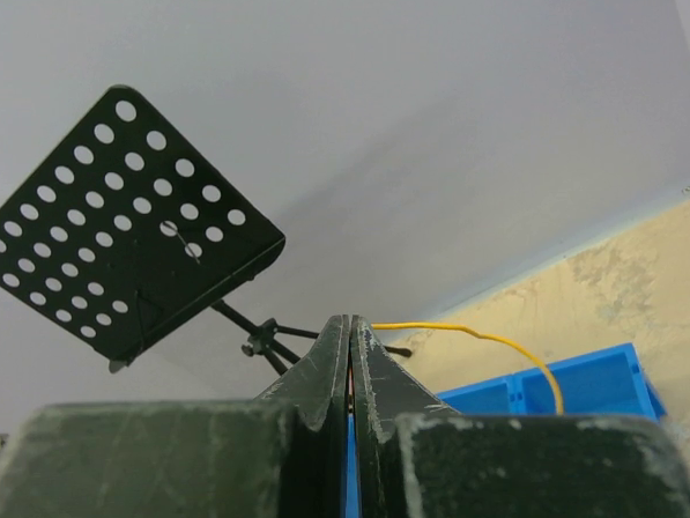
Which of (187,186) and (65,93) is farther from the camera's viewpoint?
(65,93)

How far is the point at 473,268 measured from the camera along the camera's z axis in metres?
0.90

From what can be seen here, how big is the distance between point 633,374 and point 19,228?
2.620 ft

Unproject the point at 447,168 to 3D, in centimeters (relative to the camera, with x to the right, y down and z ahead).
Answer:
(17.6, -15.5, 77.6)

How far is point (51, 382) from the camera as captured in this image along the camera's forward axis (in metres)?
0.91

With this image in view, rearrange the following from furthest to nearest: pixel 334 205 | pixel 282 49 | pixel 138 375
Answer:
1. pixel 138 375
2. pixel 334 205
3. pixel 282 49

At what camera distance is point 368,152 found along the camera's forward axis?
769 mm

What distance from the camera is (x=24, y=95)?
0.75 m

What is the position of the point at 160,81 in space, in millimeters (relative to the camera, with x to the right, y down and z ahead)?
(-290, -278, 722)

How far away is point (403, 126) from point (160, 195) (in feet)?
1.27

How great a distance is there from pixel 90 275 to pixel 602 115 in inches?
31.73

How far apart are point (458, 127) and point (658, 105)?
0.988ft

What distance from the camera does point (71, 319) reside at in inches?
27.79

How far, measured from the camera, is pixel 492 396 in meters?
0.64

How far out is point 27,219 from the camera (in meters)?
0.60

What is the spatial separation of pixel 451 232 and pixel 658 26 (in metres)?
0.43

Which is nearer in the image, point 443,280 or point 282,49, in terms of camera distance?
point 282,49

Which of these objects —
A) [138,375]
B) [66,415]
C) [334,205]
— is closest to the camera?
[66,415]

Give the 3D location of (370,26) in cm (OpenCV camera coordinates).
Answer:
(3.6, -33.0, 65.0)

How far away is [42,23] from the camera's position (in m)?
0.68

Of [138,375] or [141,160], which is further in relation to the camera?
[138,375]

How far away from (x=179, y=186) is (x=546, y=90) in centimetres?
54.7

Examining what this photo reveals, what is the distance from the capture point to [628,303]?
688 millimetres
